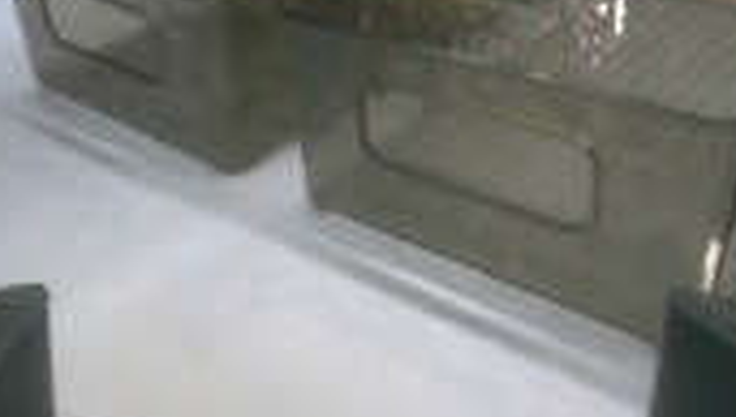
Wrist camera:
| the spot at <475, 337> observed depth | 0.291 metres |
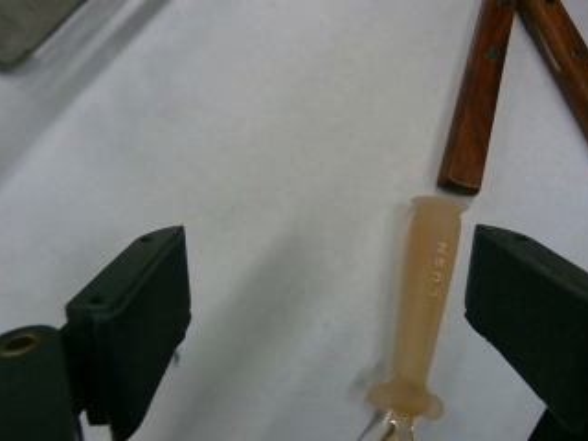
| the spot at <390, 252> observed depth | 0.158 metres |
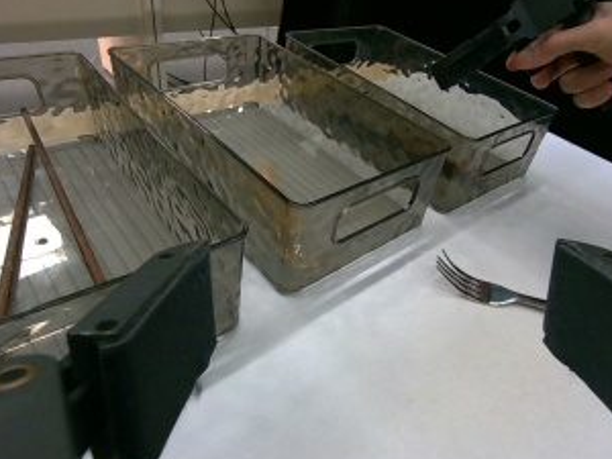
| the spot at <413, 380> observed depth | 0.256 metres |
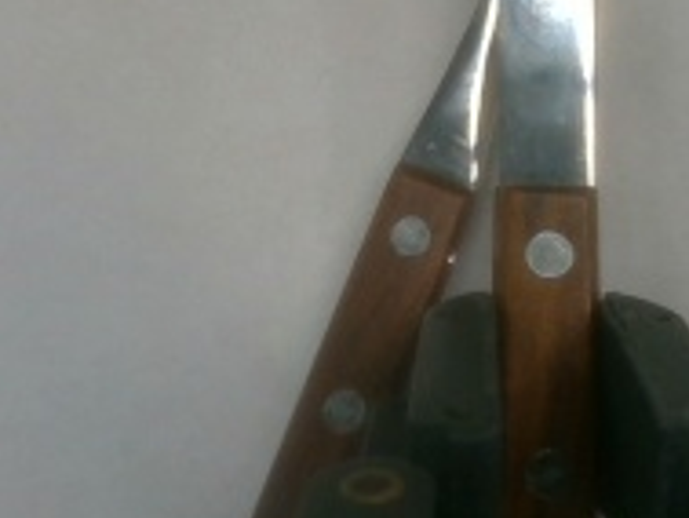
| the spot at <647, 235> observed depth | 0.122 metres |
